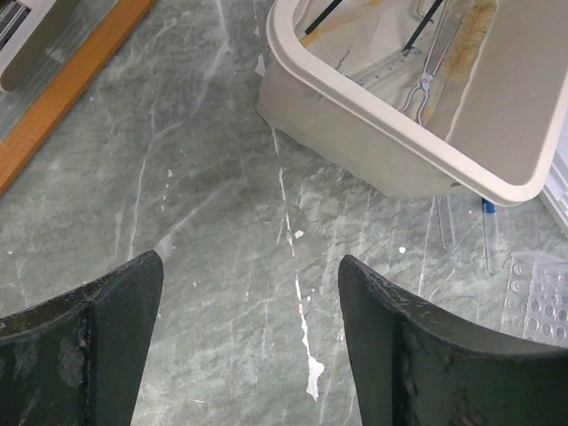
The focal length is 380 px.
The distance between the lens and the surface at (94, 147) is 12 inches.
The estimated depth of the surface at (561, 289) from the camera is 18 inches.
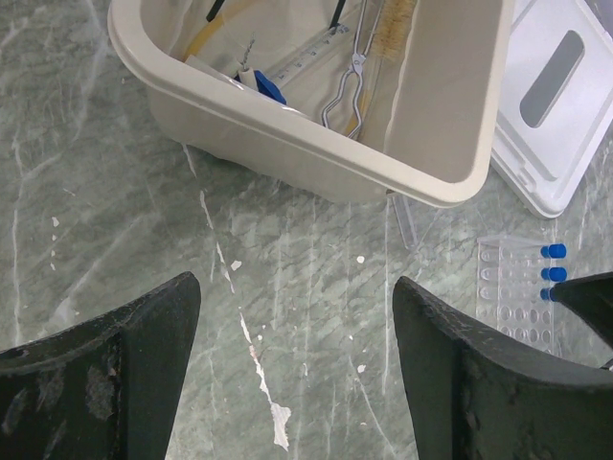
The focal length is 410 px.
The distance between the lens and the surface at (3, 337) is 10 inches.
The estimated depth of the surface at (573, 195) from the camera is 19 inches.
